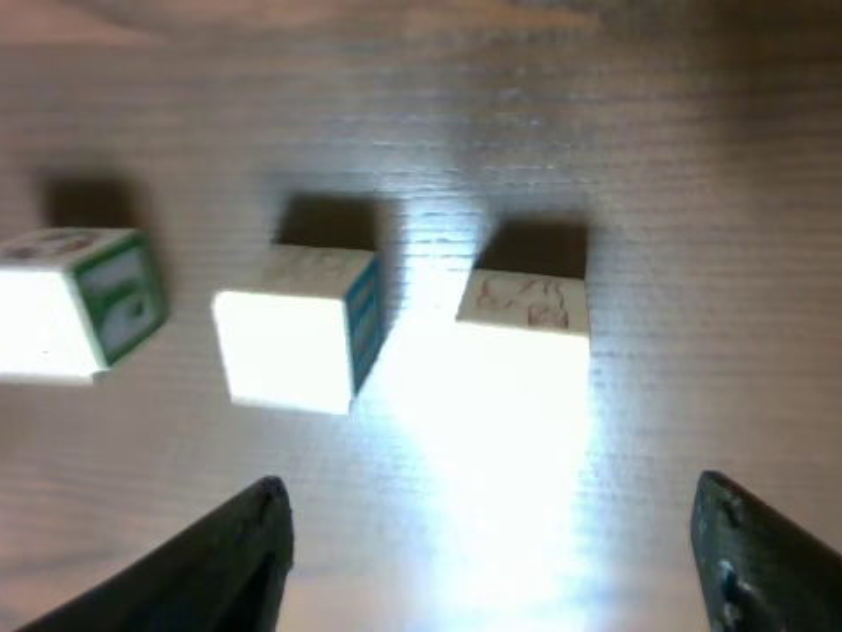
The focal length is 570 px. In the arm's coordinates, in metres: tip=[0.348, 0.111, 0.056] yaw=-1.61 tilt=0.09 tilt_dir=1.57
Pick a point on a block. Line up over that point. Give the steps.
Block: at (55, 297)
Spot straight below the gripper: (495, 406)
Error right in the picture ≈ -0.102 m
Error up in the picture ≈ 0.020 m
Picture right, in the arm's axes = (cos(yaw), sin(yaw)) = (cos(-1.61), sin(-1.61)) = (-0.039, -0.999)
Picture up, in the arm's axes = (-sin(yaw), cos(yaw)) = (0.999, -0.039)
Move = error right × picture right + error up × picture up = -0.102 × (-0.039, -0.999) + 0.020 × (0.999, -0.039) = (0.024, 0.101) m
Goal = tip + move = (0.348, 0.111) + (0.024, 0.101) = (0.372, 0.212) m
Length of the move = √(0.024² + 0.101²) = 0.104 m
Lined up already (within 0.02 m)? 0.104 ≥ 0.02, so no
